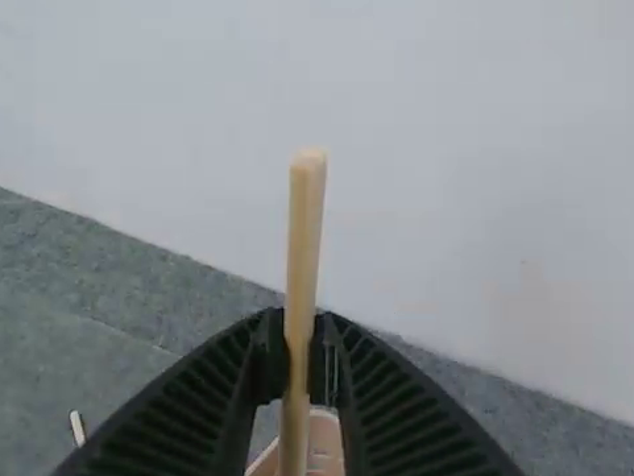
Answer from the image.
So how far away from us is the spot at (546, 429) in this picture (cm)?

52.0 cm.

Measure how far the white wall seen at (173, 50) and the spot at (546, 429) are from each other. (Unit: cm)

44.8 cm.

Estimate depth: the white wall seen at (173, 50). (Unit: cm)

47.4 cm.

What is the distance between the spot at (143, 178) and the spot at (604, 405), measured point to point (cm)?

48.6 cm.

